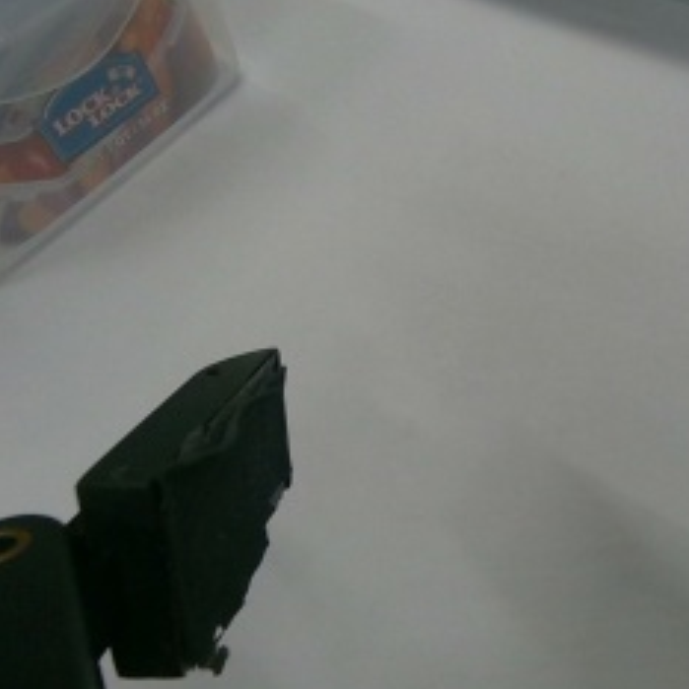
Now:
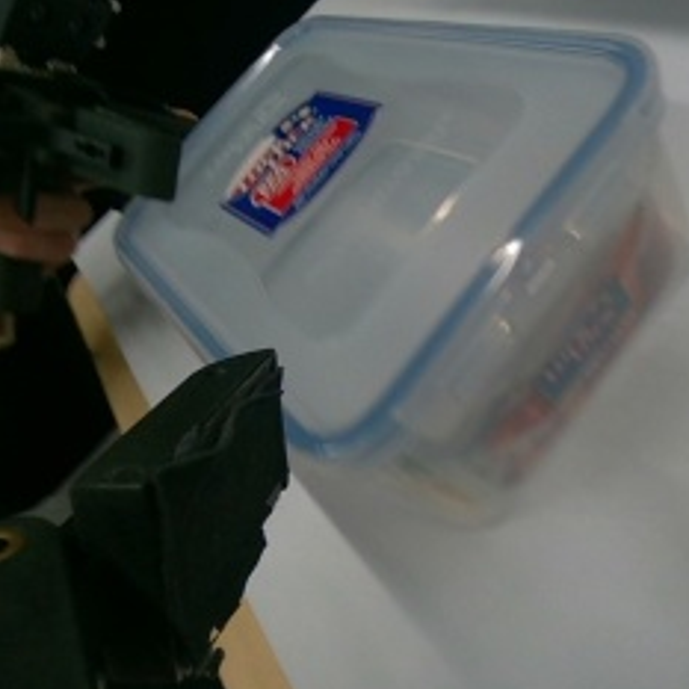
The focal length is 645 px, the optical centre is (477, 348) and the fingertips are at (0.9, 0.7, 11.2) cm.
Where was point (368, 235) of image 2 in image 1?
out of view
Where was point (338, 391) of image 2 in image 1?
out of view
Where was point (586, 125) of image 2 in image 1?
out of view
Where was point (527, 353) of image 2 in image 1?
[22, 75]
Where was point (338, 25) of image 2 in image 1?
out of view
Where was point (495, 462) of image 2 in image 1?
out of view
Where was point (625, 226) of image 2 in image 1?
out of view
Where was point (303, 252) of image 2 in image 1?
out of view
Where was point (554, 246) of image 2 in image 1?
out of view
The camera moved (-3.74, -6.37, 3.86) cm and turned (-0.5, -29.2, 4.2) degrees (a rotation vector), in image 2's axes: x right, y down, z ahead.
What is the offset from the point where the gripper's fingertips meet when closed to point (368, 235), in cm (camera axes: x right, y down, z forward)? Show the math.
Same point in image 1: out of view, so can't triangulate
Estimated depth ≈ 16.2 cm
Right of the camera = (x - centre x) · depth / focal length = (368 - 477) · 16.2 / 645 = -2.7 cm
Down from the camera = (y - centre y) · depth / focal length = (235 - 348) · 16.2 / 645 = -2.8 cm
Offset = (right, down, depth) - fingertips = (-2.7, -2.8, 16.2) - (0.9, 0.7, 11.2) = (-3.6, -3.5, 5.0) cm
Between the fingers? no
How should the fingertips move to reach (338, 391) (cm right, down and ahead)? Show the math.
Same point in image 1: out of view, so can't triangulate
Estimated depth ≈ 14.0 cm
Right of the camera = (x - centre x) · depth / focal length = (338 - 477) · 14.0 / 645 = -3.0 cm
Down from the camera = (y - centre y) · depth / focal length = (391 - 348) · 14.0 / 645 = 0.9 cm
Offset = (right, down, depth) - fingertips = (-3.0, 0.9, 14.0) - (0.9, 0.7, 11.2) = (-3.9, 0.2, 2.8) cm
Between the fingers? no
